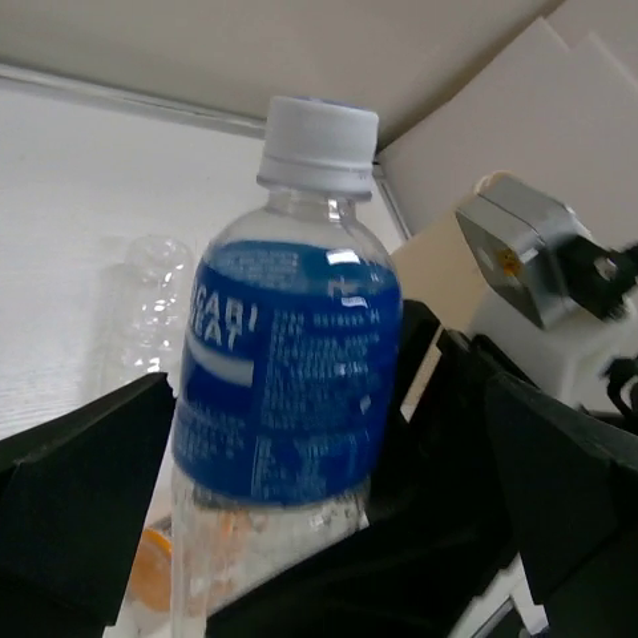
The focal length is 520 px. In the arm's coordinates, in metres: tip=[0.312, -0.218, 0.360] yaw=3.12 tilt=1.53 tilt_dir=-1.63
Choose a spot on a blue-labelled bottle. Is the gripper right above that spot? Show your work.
Blue-labelled bottle: pixel (289, 358)
Going straight down, the gripper lands at: (327, 383)
Error right in the image ≈ -0.016 m
Error up in the image ≈ 0.000 m
Image right, in the arm's axes = (cos(yaw), sin(yaw)) = (cos(3.12), sin(3.12)) = (-1.000, 0.022)
Image up, in the arm's axes = (-sin(yaw), cos(yaw)) = (-0.022, -1.000)
Move = error right · image right + error up · image up = -0.016 · (-1.000, 0.022) + 0.000 · (-0.022, -1.000) = (0.016, 0.000) m
Goal = tip + move = (0.312, -0.218) + (0.016, 0.000) = (0.328, -0.218) m
Distance to move = √(0.016² + 0.000²) = 0.016 m
Lined up (within 0.02 m)? 0.016 < 0.02, so yes
